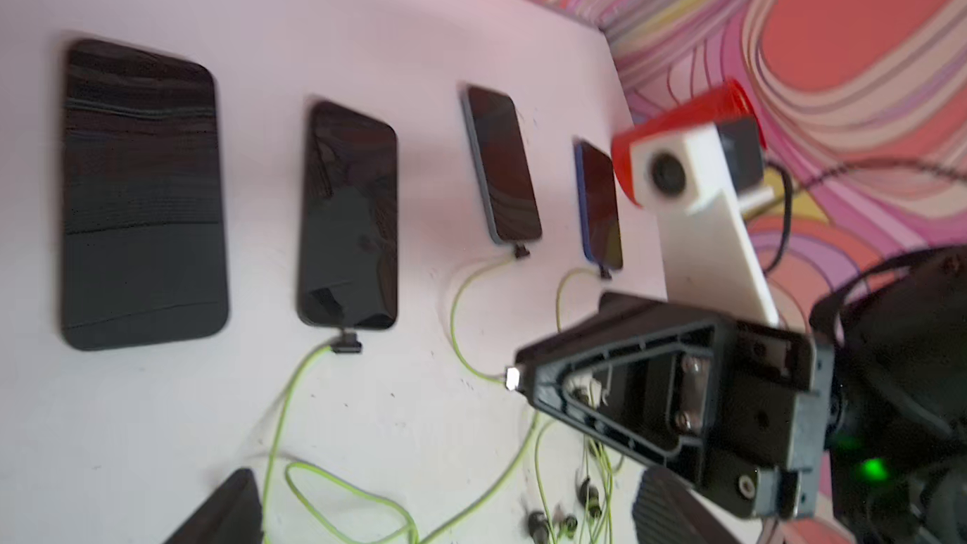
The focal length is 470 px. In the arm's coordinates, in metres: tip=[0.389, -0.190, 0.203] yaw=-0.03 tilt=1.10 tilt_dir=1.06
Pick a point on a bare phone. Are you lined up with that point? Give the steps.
Bare phone: pixel (144, 194)
Spot straight below the gripper: (178, 479)
Error right in the image ~ -0.046 m
Error up in the image ~ 0.123 m
Image right, in the arm's axes = (cos(yaw), sin(yaw)) = (cos(-0.03), sin(-0.03)) = (1.000, -0.030)
Image up, in the arm's axes = (-sin(yaw), cos(yaw)) = (0.030, 1.000)
Move = error right * image right + error up * image up = -0.046 * (1.000, -0.030) + 0.123 * (0.030, 1.000) = (-0.042, 0.124) m
New position = tip + move = (0.389, -0.190) + (-0.042, 0.124) = (0.347, -0.066) m
Distance to move = sqrt((-0.042)**2 + 0.124**2) = 0.131 m
Lined up (within 0.02 m)? 0.131 >= 0.02, so no
